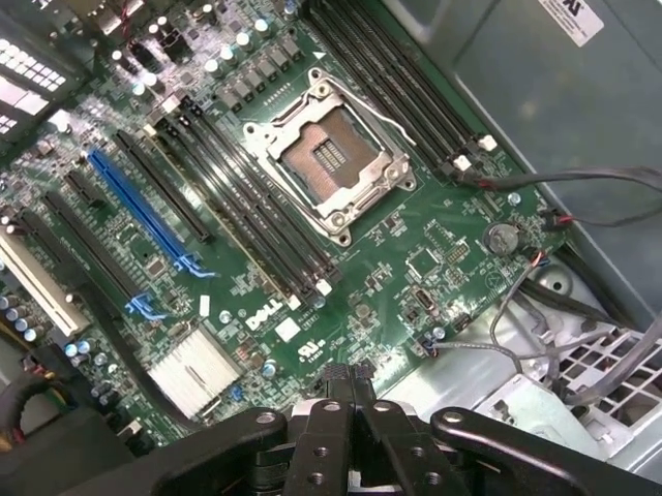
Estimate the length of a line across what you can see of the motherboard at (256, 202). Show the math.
Physical size ~ 30.4 cm
Opposite edges: (76, 366), (421, 53)
Size in pixels = sqrt((421 - 76)**2 + (366 - 53)**2) = 466 px
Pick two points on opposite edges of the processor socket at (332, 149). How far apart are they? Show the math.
Physical size ~ 8.3 cm
Opposite edges: (293, 103), (376, 201)
Size in pixels = sqrt((376 - 293)**2 + (201 - 103)**2) = 128 px
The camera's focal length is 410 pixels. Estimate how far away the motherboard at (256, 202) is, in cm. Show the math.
Distance from the camera = focal length * physical size / size in pixels = 410 * 30.4 / 466 = 26.7 cm
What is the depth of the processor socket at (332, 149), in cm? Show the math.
Distance from the camera = focal length * physical size / size in pixels = 410 * 8.3 / 128 = 26.6 cm
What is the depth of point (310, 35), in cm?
26.6
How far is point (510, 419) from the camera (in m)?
0.189
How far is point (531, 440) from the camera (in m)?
0.091
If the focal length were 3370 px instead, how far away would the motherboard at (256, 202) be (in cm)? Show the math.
Distance from the camera = focal length * physical size / size in pixels = 3370 * 30.4 / 466 = 219.8 cm
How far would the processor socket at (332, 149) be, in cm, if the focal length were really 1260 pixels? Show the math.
Distance from the camera = focal length * physical size / size in pixels = 1260 * 8.3 / 128 = 81.7 cm
